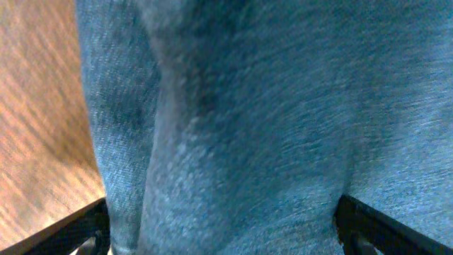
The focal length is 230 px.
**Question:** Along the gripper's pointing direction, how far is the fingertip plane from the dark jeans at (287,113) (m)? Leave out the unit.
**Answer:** 0.012

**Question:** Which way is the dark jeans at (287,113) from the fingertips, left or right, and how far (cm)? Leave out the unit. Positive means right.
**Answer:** +2.4

